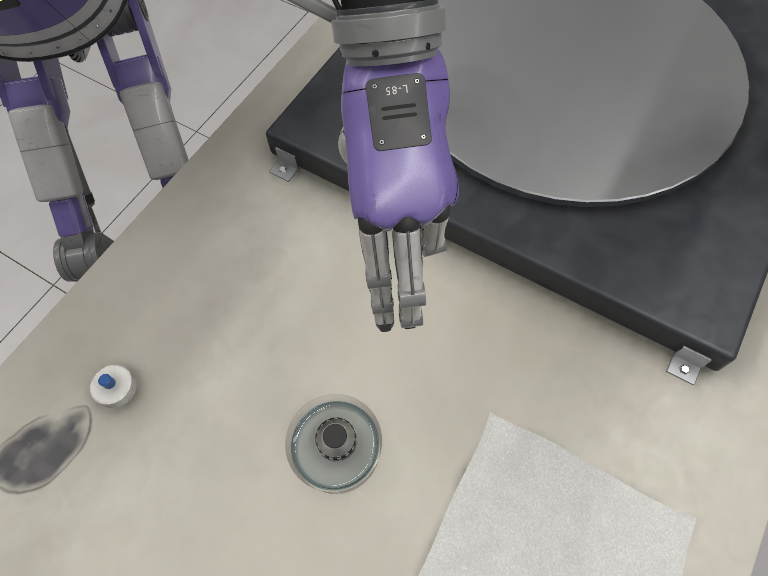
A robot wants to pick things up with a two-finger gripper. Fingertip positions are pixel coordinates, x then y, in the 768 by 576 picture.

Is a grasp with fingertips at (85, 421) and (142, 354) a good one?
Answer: Yes

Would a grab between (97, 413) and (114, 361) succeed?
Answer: Yes

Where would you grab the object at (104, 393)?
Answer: [[92, 413], [136, 361]]

